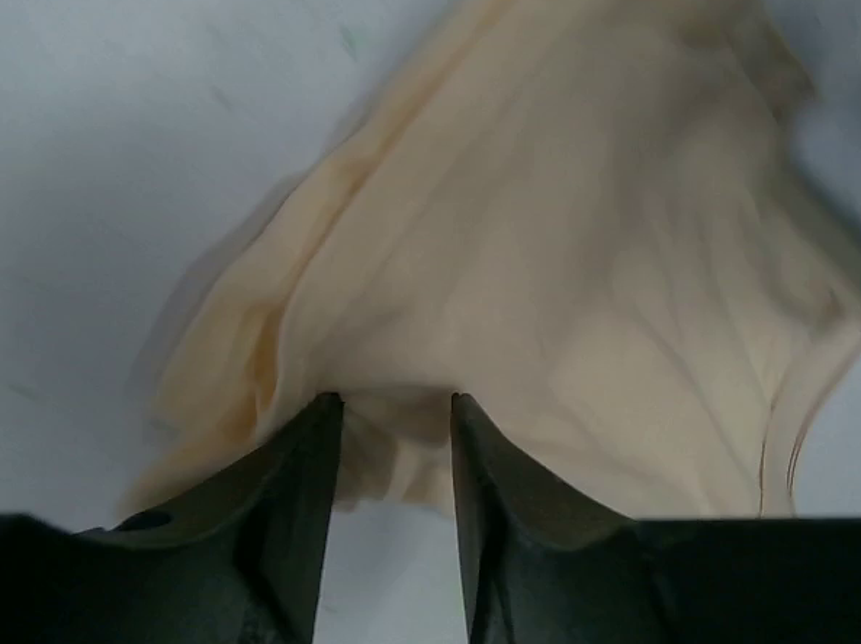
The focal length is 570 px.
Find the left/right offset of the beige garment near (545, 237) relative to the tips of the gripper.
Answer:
Centering the tool tip on the beige garment calls for a sideways translation of 4.4 centimeters right.
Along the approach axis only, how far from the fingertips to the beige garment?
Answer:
Projected onto the approach axis, the distance from the fingertips to the beige garment comes to 4.8 centimeters.
